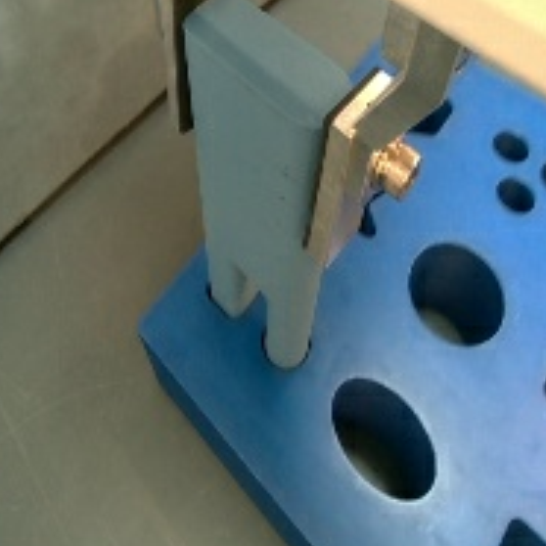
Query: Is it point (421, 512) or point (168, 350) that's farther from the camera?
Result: point (168, 350)
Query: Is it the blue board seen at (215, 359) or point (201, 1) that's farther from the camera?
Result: blue board seen at (215, 359)
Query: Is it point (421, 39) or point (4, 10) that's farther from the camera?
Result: point (4, 10)
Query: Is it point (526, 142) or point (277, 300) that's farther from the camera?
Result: point (526, 142)
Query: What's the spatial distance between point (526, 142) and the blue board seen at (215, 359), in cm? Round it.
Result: 19
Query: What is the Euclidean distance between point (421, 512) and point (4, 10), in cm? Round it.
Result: 32
